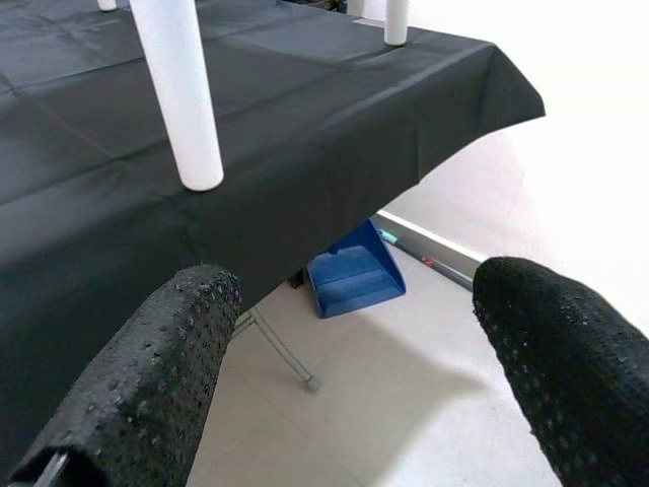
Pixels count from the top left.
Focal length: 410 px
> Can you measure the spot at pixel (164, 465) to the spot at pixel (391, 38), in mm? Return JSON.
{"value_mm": 534}
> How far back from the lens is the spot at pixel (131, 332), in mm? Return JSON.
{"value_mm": 67}
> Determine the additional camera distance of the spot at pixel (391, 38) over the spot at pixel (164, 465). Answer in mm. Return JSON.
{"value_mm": 441}
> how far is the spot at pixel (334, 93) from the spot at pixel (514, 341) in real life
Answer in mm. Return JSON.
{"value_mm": 325}
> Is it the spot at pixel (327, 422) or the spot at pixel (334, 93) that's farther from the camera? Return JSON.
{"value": "spot at pixel (327, 422)"}
